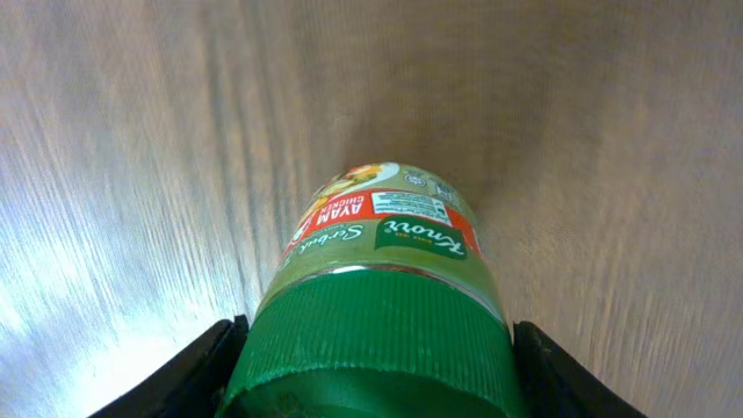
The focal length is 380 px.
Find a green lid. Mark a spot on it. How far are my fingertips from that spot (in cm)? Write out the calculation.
Where the fingertips would meet: pixel (367, 346), depth ≈ 9.5 cm
Green lid: pixel (375, 344), depth ≈ 6.2 cm
Forward = object depth − fingertip depth = 6.2 − 9.5 = -3.3 cm
Right of the fingertips ≈ 0.1 cm
Down from the fingertips ≈ -1.2 cm
Total distance = √(forward² + right² + down²) = √((-3.3)² + 0.1² + (-1.2)²) = 3.5 cm
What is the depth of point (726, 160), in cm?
16.5
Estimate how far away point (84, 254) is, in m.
0.17
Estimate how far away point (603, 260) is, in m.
0.18
